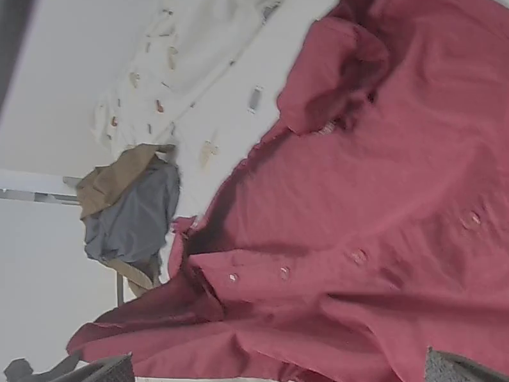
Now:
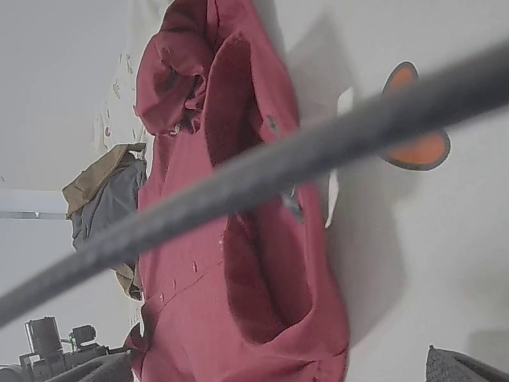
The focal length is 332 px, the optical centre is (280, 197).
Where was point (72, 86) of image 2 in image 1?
[77, 67]
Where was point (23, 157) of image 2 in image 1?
[8, 136]
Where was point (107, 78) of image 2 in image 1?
[117, 63]
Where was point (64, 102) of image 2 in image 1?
[65, 83]
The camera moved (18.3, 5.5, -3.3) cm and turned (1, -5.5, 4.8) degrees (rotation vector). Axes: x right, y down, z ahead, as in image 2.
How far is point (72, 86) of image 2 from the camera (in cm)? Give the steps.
Same point in image 1: (77, 67)
Lens distortion: too large to triangulate
Estimated depth ≈ 137.2 cm
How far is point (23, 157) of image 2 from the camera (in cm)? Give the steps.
Same point in image 1: (8, 136)
Lens distortion: too large to triangulate
Estimated depth ≈ 184.0 cm
